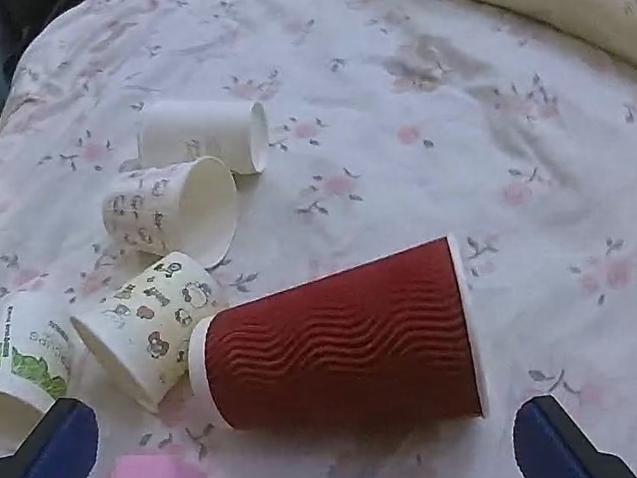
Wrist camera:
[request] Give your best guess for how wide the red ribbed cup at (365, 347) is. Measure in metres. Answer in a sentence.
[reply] The span of the red ribbed cup at (365, 347) from edge to edge is 0.068 metres.
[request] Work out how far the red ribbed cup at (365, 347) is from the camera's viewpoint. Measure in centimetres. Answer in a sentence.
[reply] The red ribbed cup at (365, 347) lies at roughly 20.5 centimetres from the camera.
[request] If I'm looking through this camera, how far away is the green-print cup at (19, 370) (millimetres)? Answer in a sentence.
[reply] The green-print cup at (19, 370) lies at roughly 248 millimetres from the camera.
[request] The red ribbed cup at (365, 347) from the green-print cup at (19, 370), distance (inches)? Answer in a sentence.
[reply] Measured point to point, the red ribbed cup at (365, 347) and the green-print cup at (19, 370) are 7.3 inches apart.
